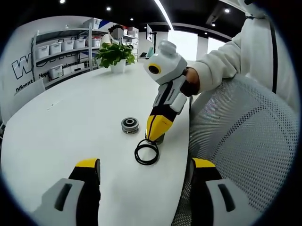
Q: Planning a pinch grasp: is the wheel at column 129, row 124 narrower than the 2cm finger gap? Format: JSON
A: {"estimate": false}
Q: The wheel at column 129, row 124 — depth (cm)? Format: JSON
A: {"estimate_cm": 22.4}
